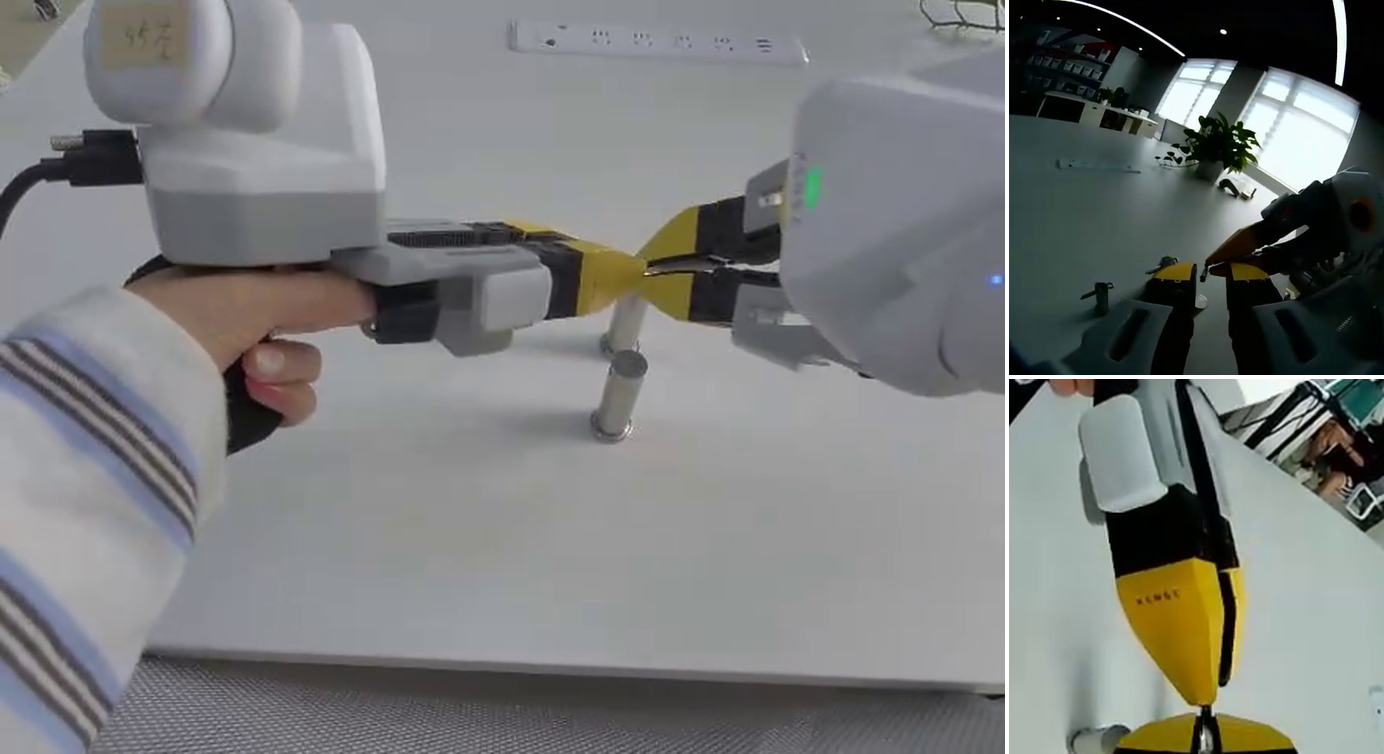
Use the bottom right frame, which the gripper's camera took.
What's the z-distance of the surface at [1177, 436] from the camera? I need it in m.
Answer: 0.100 meters
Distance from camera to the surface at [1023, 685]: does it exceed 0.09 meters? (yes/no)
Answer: Yes
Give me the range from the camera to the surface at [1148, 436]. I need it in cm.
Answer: 8.9 centimeters
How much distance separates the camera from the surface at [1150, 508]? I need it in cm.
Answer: 9.5 centimeters
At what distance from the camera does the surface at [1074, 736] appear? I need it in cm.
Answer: 18.5 centimeters
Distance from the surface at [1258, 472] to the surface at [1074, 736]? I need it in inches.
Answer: 20.2 inches
